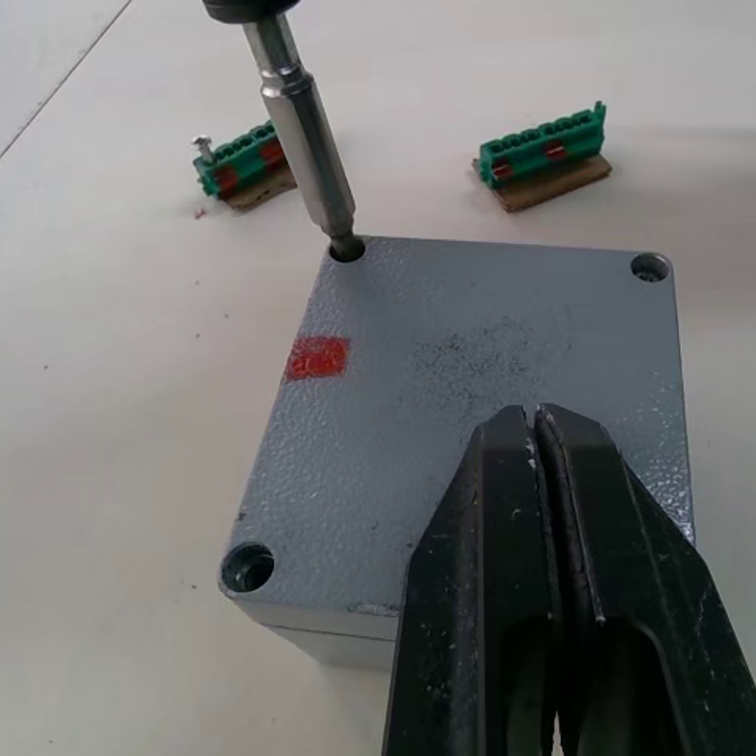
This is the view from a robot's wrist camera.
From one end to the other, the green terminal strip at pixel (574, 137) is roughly 4.2cm.
